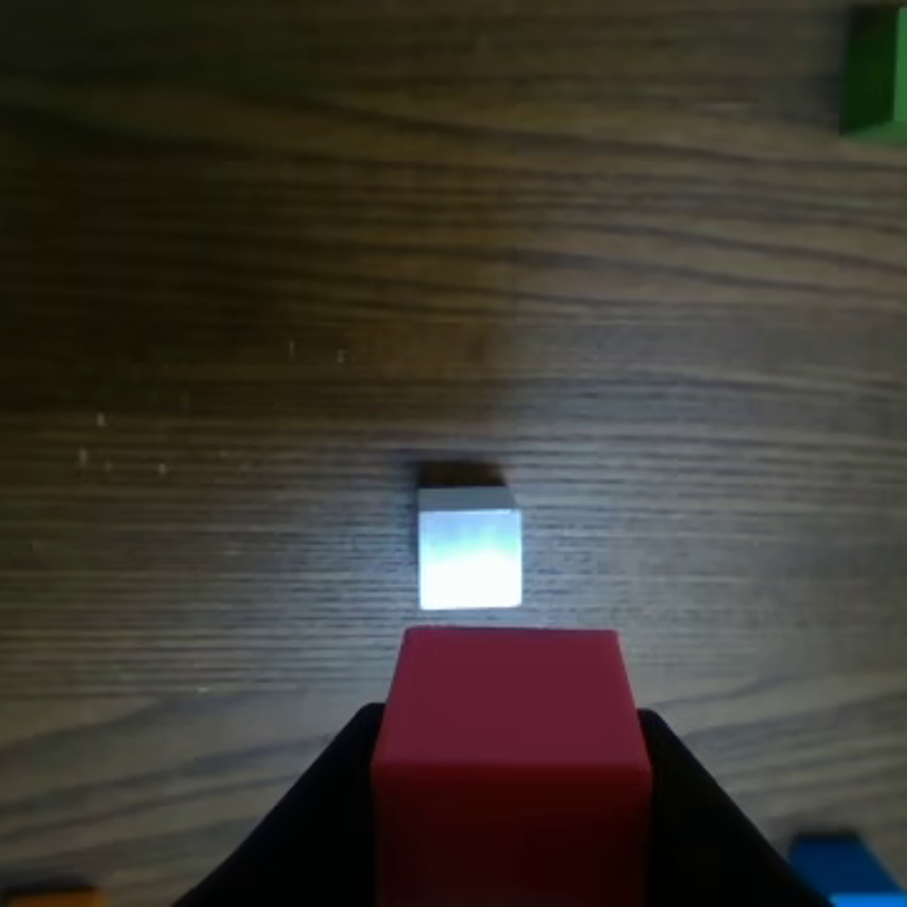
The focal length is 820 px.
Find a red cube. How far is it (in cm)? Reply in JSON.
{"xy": [507, 764], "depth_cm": 7.8}
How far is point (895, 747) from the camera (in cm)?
26.1
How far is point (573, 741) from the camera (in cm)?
8.1
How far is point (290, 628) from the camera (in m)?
0.23
